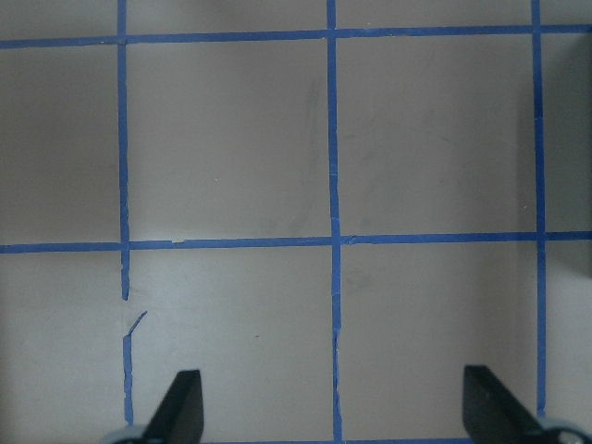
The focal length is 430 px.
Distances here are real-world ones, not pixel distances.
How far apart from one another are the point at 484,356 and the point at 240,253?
0.31m

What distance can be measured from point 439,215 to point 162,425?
43.9 cm

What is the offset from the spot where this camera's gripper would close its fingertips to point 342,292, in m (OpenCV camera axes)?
(0.037, 0.026, 0.342)

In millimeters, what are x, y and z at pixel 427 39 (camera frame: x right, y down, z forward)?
(146, -208, 494)

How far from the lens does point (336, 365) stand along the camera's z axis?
1.650 ft

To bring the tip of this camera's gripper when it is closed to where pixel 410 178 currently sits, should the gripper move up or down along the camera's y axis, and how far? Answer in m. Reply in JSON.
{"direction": "up", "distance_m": 0.108}

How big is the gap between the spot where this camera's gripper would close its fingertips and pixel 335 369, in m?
0.36

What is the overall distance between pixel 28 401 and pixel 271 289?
32.1 cm

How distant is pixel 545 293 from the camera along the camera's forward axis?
0.50 metres

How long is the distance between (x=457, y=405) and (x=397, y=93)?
0.37 metres

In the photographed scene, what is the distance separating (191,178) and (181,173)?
1.3 centimetres

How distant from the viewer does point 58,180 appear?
0.50 metres

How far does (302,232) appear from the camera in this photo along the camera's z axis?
50.0cm

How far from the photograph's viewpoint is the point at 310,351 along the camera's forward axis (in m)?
0.50

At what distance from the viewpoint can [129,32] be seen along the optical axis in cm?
49.6

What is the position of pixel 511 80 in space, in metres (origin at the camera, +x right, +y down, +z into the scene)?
(0.243, -0.161, 0.495)

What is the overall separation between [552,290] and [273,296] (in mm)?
327

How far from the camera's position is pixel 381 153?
0.50m

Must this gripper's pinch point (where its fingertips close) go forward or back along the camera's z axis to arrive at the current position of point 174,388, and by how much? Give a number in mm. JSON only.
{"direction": "back", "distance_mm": 30}

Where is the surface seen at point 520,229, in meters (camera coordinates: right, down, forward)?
(0.255, 0.013, 0.498)

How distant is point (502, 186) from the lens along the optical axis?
497 millimetres

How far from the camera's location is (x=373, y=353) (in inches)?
19.77
